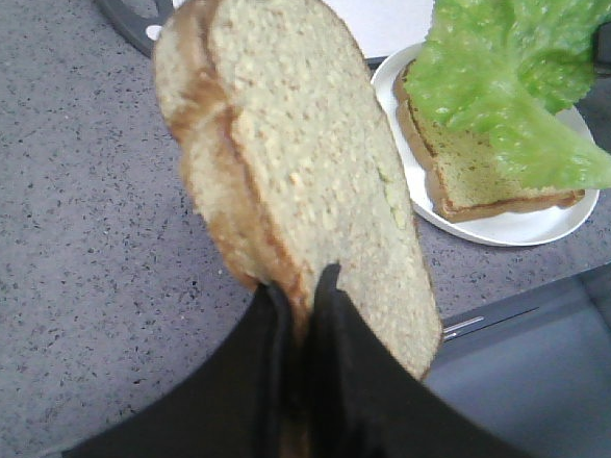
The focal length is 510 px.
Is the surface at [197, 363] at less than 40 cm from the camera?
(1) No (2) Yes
(2)
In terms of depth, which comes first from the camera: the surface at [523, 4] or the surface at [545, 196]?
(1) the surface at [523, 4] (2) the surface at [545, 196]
(1)
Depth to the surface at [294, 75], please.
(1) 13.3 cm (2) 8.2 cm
(1)
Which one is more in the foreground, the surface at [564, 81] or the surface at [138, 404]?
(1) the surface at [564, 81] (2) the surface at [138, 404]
(2)
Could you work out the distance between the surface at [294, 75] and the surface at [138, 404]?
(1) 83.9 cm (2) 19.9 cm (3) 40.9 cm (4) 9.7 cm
(2)
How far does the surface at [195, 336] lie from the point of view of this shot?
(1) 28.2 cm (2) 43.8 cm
(1)
